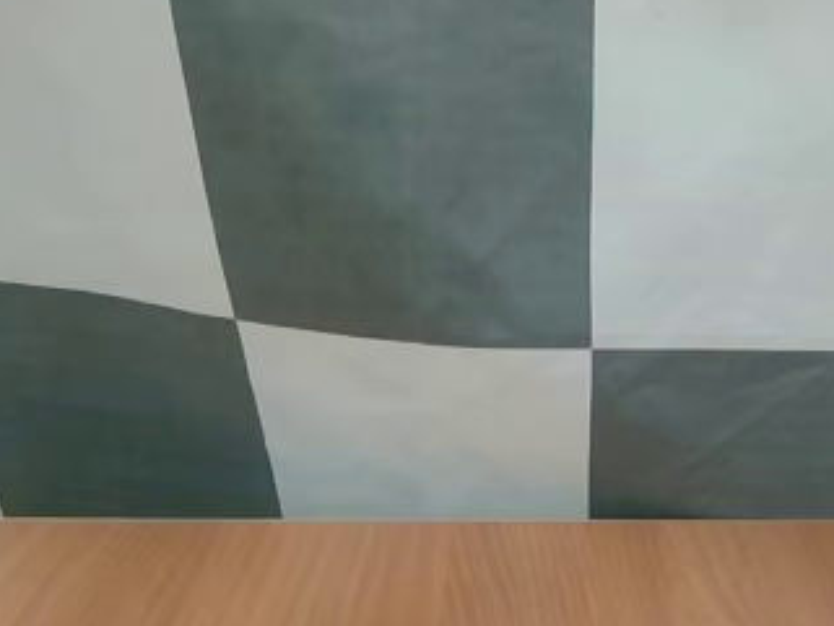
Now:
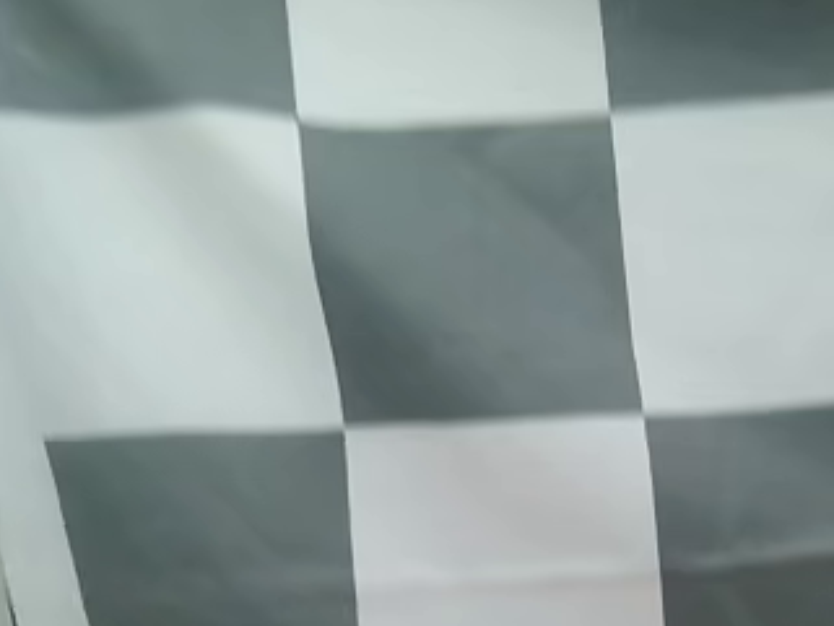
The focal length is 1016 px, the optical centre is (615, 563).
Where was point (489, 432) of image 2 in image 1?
out of view
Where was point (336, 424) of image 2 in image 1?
out of view
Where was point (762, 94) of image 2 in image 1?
out of view
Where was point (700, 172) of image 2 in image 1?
out of view
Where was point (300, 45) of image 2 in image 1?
out of view
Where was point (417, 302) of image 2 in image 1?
out of view
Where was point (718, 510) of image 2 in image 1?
out of view
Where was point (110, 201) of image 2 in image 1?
out of view
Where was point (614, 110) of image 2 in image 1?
out of view
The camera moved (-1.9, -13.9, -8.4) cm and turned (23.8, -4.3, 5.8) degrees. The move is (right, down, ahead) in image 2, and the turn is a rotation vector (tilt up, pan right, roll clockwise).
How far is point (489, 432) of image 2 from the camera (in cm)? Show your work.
Match in image 1: out of view, so can't triangulate
Depth ≈ 50.4 cm
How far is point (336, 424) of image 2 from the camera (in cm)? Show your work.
Match in image 1: out of view, so can't triangulate
Depth ≈ 50.4 cm
